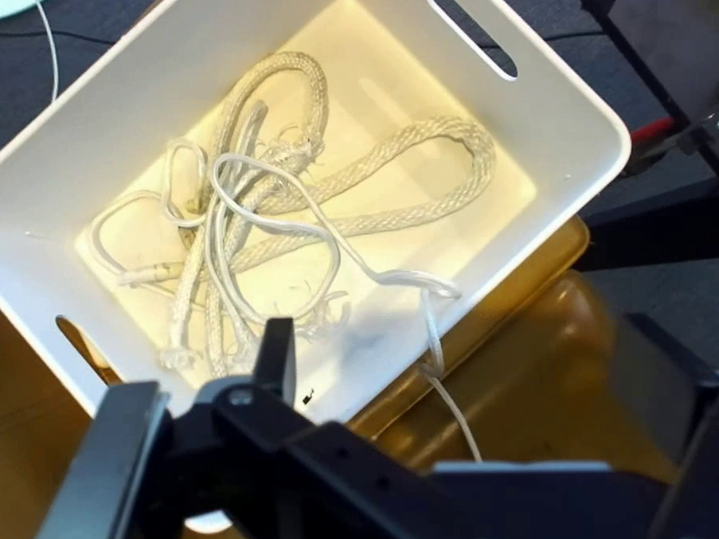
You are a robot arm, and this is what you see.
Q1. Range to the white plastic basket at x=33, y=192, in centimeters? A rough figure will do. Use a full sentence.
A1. The distance between the lens and the white plastic basket at x=33, y=192 is 45 centimeters.

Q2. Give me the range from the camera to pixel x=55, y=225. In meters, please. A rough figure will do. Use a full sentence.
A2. Pixel x=55, y=225 sits 0.50 meters from the camera.

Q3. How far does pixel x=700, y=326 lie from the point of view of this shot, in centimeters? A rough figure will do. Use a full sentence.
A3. From the lens, pixel x=700, y=326 is about 121 centimeters away.

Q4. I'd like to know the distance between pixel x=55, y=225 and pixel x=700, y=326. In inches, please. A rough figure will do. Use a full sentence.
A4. The estimated distance from pixel x=700, y=326 to pixel x=55, y=225 is 47 inches.

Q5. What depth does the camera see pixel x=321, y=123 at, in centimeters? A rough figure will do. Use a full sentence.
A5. Pixel x=321, y=123 lies at roughly 54 centimeters from the camera.

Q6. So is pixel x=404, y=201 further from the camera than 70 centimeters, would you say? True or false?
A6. false

